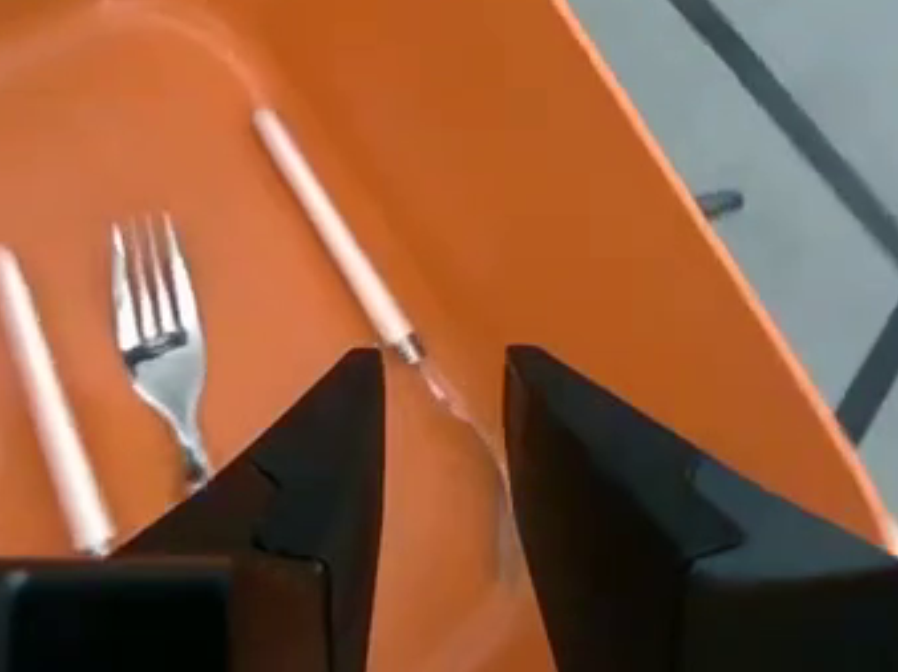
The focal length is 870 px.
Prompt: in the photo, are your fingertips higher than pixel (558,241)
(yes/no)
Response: no

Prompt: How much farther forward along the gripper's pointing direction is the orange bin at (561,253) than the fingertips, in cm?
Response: 11.3 cm

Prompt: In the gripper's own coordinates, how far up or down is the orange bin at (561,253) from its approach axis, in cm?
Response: 3.0 cm down

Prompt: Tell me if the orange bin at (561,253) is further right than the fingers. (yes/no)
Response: yes

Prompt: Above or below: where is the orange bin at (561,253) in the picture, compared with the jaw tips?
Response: above

